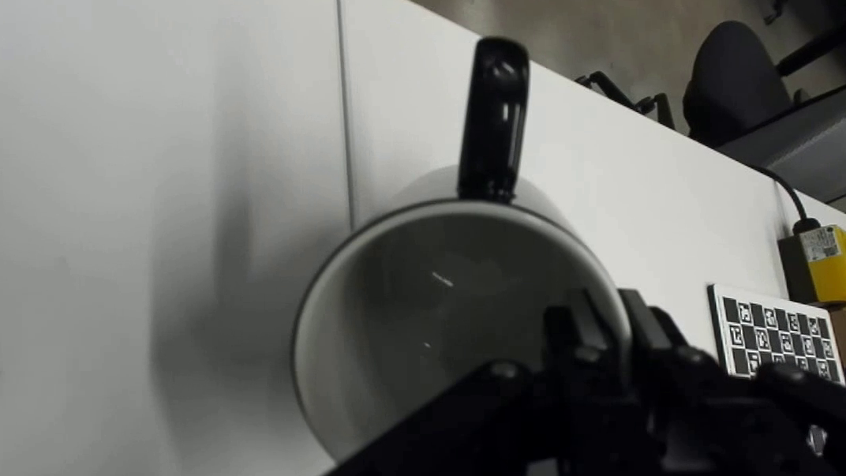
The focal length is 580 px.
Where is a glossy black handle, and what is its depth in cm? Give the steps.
Location: (500, 71)
Edges: (465, 116), (523, 124)
Apparent size = sqrt((523 - 465)^2 + (124 - 116)^2) = 59 px
Actual size: about 1.5 cm
Distance from the camera = focal length * actual size / apparent size = 580 * 1.5 / 59 = 14.7 cm
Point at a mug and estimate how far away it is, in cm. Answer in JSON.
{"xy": [430, 294], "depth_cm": 21.0}
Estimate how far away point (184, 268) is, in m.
0.19
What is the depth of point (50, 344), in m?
0.16
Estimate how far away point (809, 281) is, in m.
0.57
